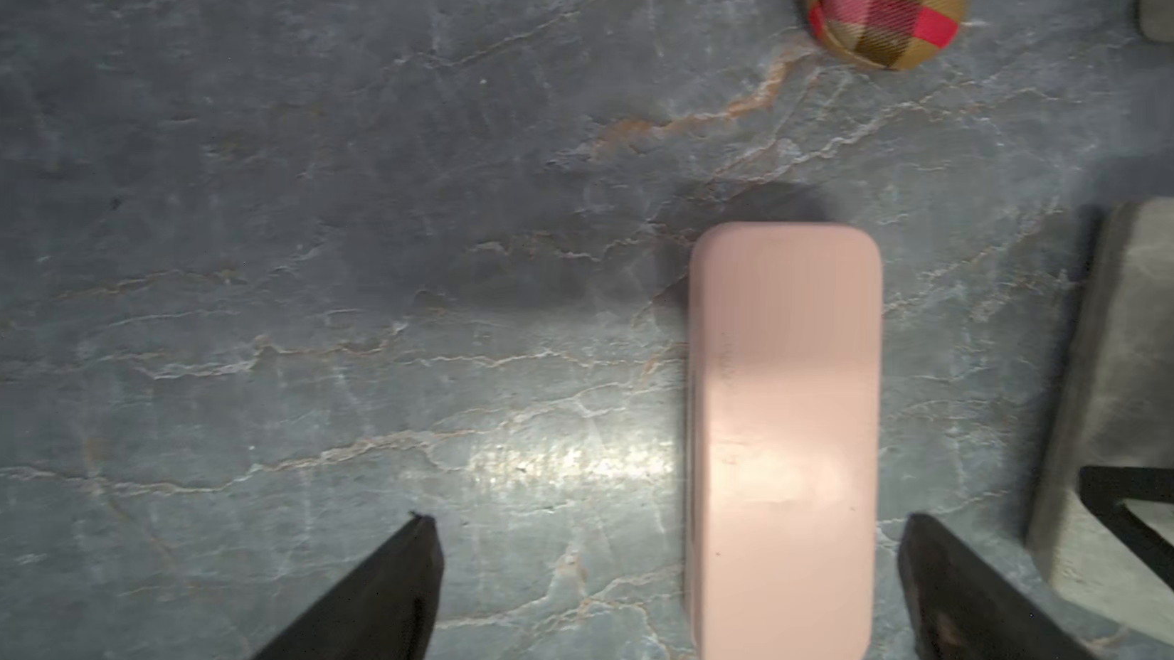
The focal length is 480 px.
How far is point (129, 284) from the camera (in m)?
0.16
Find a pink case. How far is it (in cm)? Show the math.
Pixel: (783, 389)
Opposite edges: (689, 454), (877, 457)
Size in the image = √((877 − 689)² + (457 − 454)²) = 188 px
Physical size ≈ 7.0 cm
Depth = focal length × physical size / size in the image = 480 × 7.0 / 188 = 17.9 cm
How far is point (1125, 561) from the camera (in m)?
0.20
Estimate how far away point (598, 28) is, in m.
0.18
